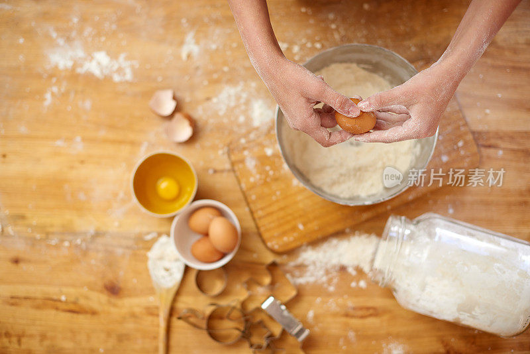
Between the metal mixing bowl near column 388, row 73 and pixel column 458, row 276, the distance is 30.6 cm.
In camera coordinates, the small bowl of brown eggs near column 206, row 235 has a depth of 79.3 cm.
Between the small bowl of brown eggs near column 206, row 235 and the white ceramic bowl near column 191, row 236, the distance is 2.9 cm.
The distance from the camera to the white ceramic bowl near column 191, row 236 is 80.8 cm.
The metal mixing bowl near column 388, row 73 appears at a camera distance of 74.8 cm.
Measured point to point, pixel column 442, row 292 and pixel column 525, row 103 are 32.6 cm apart.
